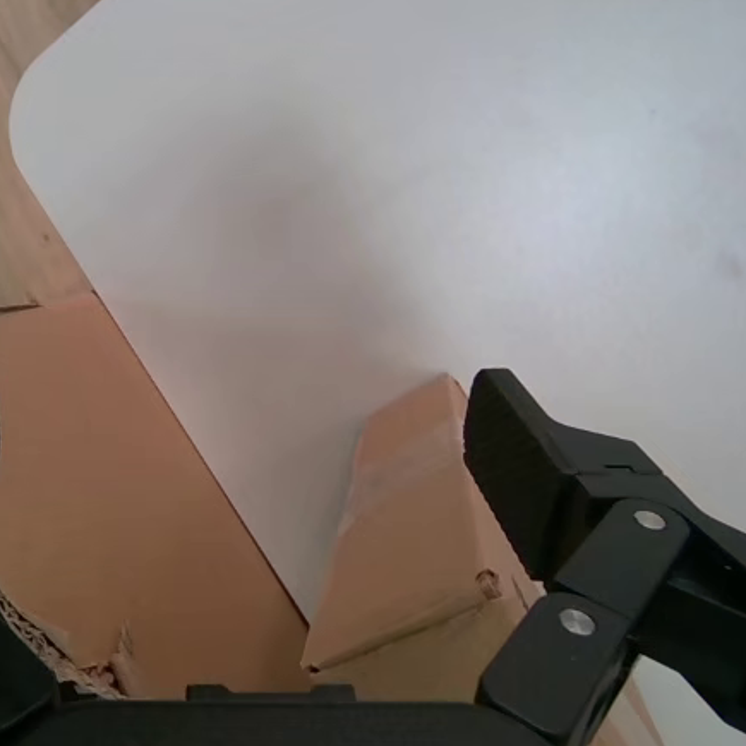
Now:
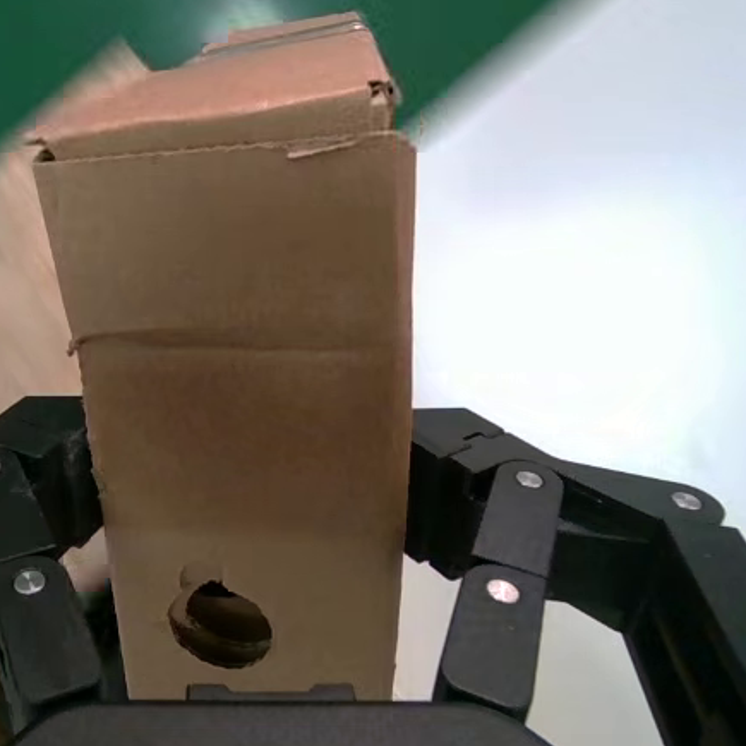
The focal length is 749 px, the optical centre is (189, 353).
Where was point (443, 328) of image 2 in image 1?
[363, 82]
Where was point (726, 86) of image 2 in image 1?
out of view
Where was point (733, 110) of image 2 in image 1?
out of view
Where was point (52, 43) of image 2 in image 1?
out of view
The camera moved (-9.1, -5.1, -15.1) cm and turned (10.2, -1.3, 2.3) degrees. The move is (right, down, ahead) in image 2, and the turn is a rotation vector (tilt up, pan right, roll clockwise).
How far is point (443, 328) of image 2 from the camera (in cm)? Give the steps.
Same point in image 1: (363, 82)
Lens distortion: small
Without the rotation = (363, 82) rotated by (-10.2, 1.3, -2.3) degrees = (364, 217)
Shift in y = 217 - 328 = -111 px
Pixels from centre = 217 - 353 = -136 px
Depth = (focal length × move down - pixels from centre × move ahead) / shift = (749 × (-5.1) - (-136) × (-15.1)) / (-111) = (-3819.9 - 2053.6) / (-111) = -5873.5 / (-111) = 52.9 cm
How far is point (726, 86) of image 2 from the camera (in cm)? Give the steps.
Same point in image 1: out of view, so can't triangulate
Depth ≈ 46.2 cm
